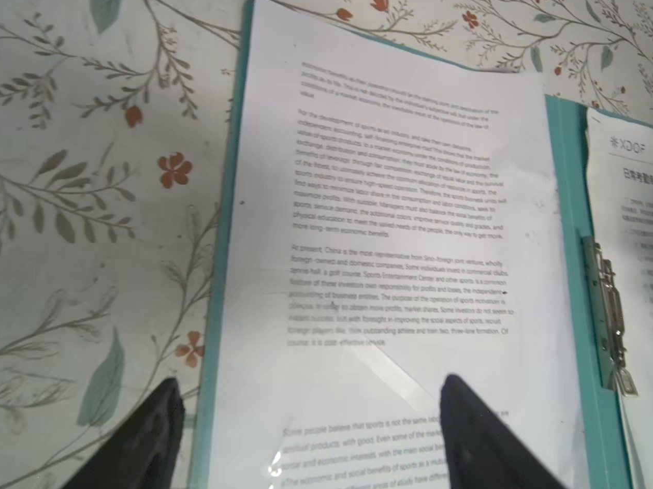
Input: What's the remaining forward stroke to the files at 394,157?
A: 7 cm
B: 14 cm
C: 27 cm
D: 53 cm
Output: B: 14 cm
Input: Estimate how far the files at 394,157 sits to the left or right of the gripper tips.
A: 5 cm to the left
B: 5 cm to the right
Output: B: 5 cm to the right
Input: According to the camera on the gripper, do we move up or down to point at the files at 394,157?
A: up
B: down
Output: A: up
